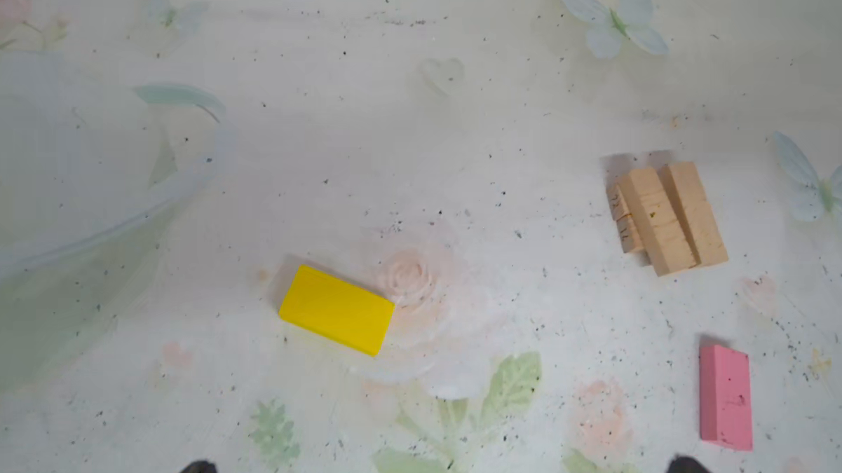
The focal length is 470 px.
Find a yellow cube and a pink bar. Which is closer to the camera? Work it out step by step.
Yellow cube: at (329, 304), depth ≈ 27.4 cm
Pink bar: at (725, 380), depth ≈ 32.3 cm
Depths: 27.4 < 32.3
Closer to the camera: yellow cube
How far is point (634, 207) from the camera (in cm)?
34.4
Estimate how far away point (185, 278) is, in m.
0.273
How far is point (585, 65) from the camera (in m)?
0.412
